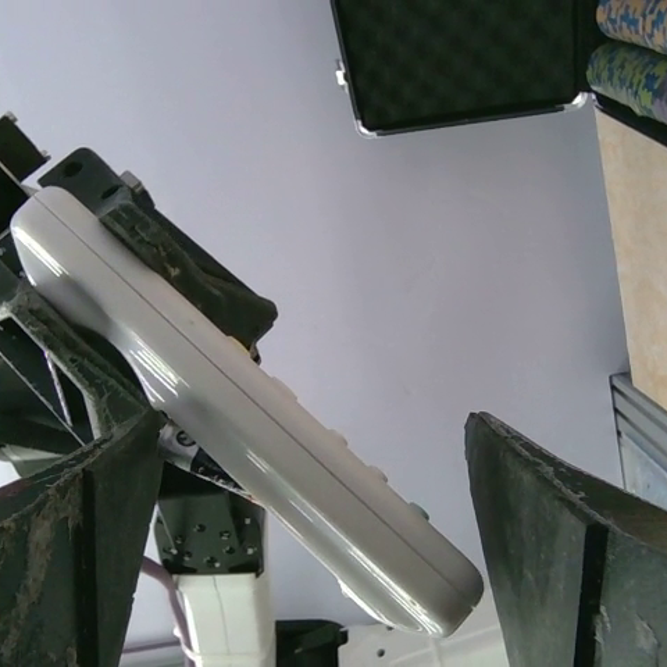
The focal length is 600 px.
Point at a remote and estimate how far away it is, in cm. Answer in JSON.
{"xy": [409, 577], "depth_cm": 11.4}
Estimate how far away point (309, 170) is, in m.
0.66
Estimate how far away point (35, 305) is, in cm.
12.4
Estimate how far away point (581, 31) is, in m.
0.48
